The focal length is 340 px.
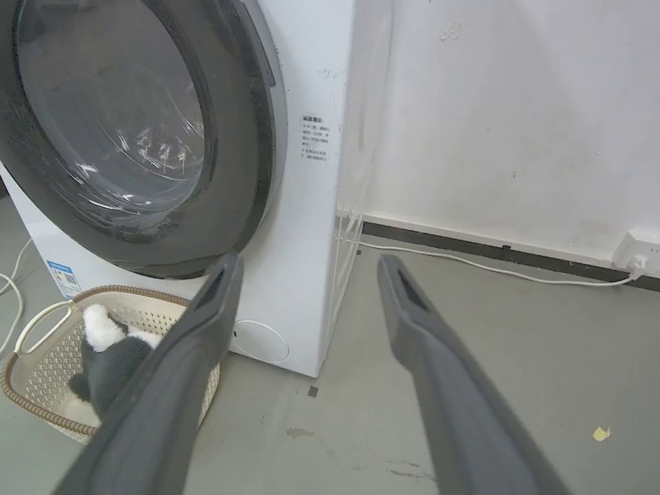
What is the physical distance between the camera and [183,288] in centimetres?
56.1

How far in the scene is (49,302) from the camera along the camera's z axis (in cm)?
73.0

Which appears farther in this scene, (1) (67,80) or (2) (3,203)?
(2) (3,203)

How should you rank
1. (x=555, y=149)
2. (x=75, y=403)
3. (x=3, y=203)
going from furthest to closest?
(x=3, y=203), (x=555, y=149), (x=75, y=403)

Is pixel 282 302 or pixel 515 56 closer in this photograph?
pixel 282 302

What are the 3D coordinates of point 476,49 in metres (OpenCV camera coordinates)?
(0.301, -0.412, 0.712)

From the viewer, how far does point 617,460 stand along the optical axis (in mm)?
570

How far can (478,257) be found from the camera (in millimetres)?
976

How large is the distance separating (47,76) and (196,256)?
0.328m

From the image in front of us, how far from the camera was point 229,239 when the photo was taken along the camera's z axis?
0.408 metres

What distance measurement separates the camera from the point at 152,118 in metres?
0.438

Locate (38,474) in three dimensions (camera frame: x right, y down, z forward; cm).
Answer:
(-44.4, 35.0, 46.2)

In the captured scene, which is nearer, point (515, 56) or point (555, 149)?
point (515, 56)

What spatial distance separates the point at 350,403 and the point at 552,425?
0.354 metres

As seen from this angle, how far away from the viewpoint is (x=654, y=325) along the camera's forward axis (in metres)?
0.817

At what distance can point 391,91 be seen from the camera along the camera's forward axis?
79.1 centimetres

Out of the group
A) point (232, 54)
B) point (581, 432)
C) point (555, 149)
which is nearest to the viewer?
point (232, 54)

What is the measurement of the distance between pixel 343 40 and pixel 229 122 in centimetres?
13.1

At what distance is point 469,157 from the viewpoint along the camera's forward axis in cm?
83.9

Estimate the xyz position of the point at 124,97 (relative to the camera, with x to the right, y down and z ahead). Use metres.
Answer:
(-0.279, -0.204, 0.428)

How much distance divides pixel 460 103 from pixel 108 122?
0.705 m

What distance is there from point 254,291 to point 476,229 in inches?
26.53

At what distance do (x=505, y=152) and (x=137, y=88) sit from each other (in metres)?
0.770
